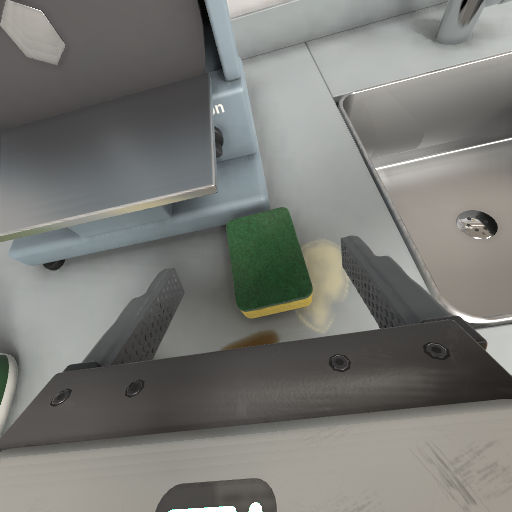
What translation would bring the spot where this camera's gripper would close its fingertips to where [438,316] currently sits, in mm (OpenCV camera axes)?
(56, 12, -76)

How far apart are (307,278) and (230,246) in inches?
3.05

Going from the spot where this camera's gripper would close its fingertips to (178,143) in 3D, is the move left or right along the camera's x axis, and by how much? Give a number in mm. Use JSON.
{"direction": "left", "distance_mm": 57}

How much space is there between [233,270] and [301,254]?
0.062 meters

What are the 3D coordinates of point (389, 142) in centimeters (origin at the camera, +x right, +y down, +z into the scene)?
(23.7, -20.2, 43.1)

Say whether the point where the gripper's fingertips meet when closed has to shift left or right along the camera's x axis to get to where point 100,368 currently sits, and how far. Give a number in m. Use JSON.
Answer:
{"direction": "left", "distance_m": 0.046}

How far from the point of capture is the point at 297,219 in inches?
10.54

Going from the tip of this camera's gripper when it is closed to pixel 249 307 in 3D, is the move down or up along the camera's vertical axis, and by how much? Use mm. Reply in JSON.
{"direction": "down", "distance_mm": 35}

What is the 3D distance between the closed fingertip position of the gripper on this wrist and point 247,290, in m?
0.057

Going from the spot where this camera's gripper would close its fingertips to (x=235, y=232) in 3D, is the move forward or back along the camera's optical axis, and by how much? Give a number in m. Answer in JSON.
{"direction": "forward", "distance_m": 0.083}

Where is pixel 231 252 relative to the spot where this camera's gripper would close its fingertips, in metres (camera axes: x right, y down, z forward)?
(-0.024, -0.010, 0.073)

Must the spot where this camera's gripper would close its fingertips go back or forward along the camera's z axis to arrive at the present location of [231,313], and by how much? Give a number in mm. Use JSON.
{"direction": "forward", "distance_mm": 79}

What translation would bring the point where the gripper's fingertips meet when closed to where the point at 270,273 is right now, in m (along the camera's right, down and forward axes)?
(0.011, 0.008, 0.056)

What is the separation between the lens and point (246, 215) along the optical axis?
256 millimetres

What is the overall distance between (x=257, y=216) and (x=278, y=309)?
0.092 metres

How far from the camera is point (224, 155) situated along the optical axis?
0.868ft

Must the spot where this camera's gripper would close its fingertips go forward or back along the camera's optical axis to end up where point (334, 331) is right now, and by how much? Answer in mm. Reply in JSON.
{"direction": "forward", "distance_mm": 55}

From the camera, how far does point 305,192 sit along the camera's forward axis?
0.283 metres

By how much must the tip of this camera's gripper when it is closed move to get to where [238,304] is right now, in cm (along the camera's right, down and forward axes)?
(-1.6, 3.3, 4.8)

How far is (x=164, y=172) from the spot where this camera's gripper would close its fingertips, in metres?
0.089
